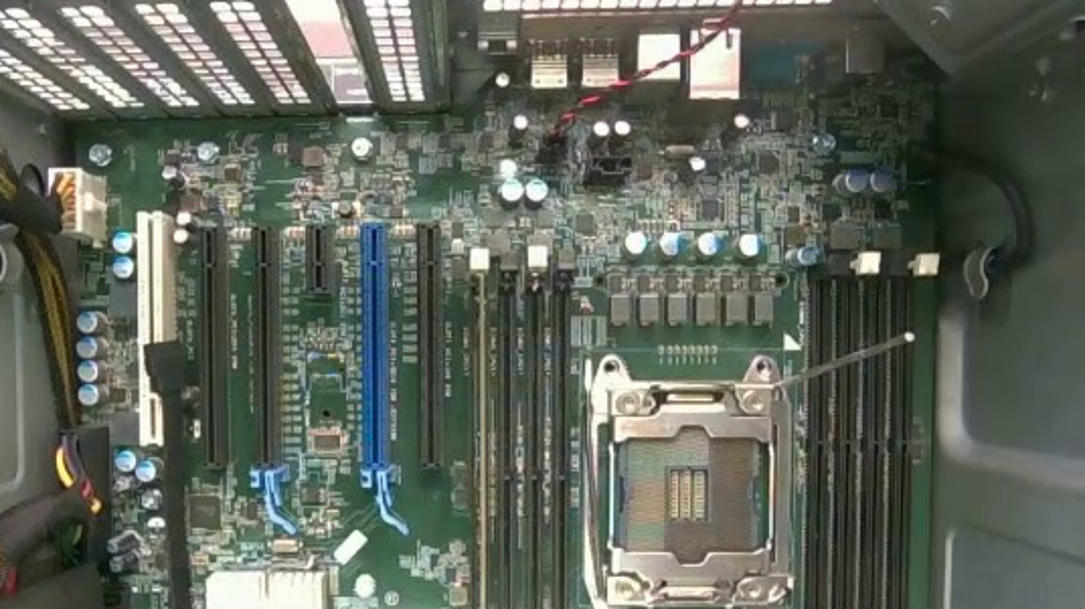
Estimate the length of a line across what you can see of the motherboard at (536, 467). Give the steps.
Actual size ≈ 31.1 cm
Edge pixels: (115, 508), (930, 429)
Apparent size = √((930 - 115)² + (508 - 429)²) = 819 px
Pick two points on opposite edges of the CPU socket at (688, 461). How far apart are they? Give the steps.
Actual size ≈ 8.4 cm
Edge pixels: (688, 383), (688, 607)
Apparent size = 607 - 383 = 224 px
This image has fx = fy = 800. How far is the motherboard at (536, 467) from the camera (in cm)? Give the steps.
Depth = focal length · actual size / apparent size = 800 · 31.1 / 819 = 30.4 cm
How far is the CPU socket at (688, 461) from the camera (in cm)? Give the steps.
Depth = focal length · actual size / apparent size = 800 · 8.4 / 224 = 30.0 cm
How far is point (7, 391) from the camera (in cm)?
27.4
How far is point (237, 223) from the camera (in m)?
0.303
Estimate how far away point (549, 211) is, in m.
0.297
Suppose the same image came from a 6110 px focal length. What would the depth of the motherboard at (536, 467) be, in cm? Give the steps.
Depth = focal length · actual size / apparent size = 6110 · 31.1 / 819 = 232.0 cm
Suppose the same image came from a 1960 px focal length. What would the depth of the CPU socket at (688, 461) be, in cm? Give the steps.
Depth = focal length · actual size / apparent size = 1960 · 8.4 / 224 = 73.5 cm
